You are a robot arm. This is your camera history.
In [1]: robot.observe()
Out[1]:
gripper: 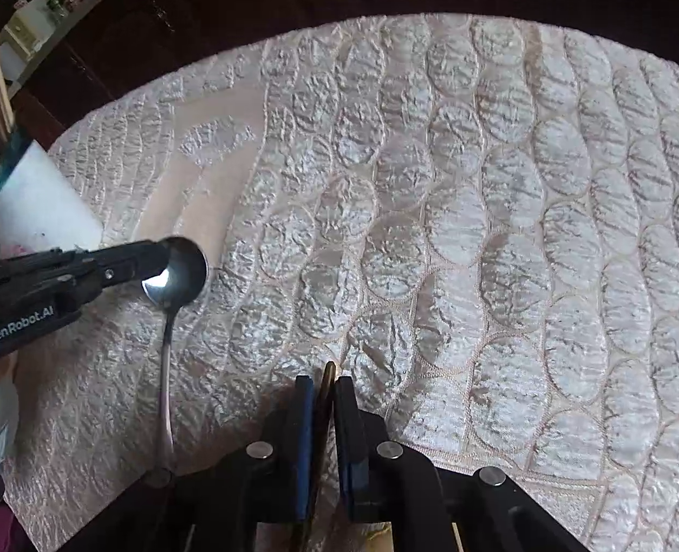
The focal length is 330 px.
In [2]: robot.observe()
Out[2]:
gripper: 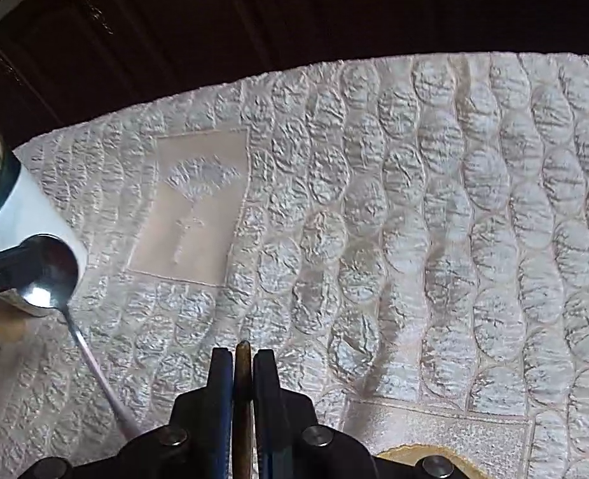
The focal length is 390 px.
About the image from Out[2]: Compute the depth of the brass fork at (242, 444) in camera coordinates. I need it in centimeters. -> 10.6
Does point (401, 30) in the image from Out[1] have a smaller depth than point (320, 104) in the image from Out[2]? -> yes
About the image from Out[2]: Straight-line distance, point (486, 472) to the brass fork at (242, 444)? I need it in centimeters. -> 12.9
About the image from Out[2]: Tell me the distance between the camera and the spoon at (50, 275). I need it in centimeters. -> 18.7
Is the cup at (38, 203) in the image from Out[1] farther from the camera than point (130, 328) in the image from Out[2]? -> no
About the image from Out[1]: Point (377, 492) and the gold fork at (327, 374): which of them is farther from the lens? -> gold fork at (327, 374)
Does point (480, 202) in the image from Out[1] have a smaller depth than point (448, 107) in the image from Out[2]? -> yes
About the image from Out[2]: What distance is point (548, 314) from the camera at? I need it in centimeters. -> 18.5
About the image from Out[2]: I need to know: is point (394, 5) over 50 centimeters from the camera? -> yes
